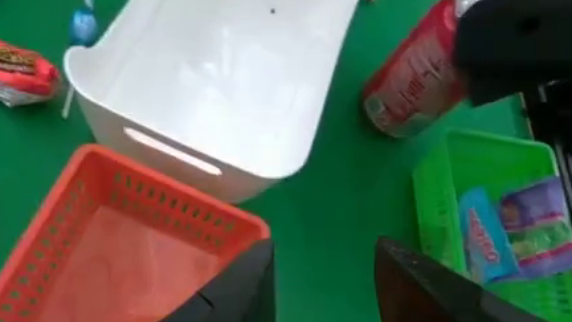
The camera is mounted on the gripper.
how far between the red can at (415,73) and the purple packet at (515,231)
Report lengths in millimeters.
Answer:
154
What's the distance from my viewpoint to the red can? Report lengths in millimeters.
Answer:
303
Quick one: depth of the purple packet? Report lengths in millimeters.
Answer:
344
What length does the purple packet have? Report lengths in millimeters.
Answer:
68
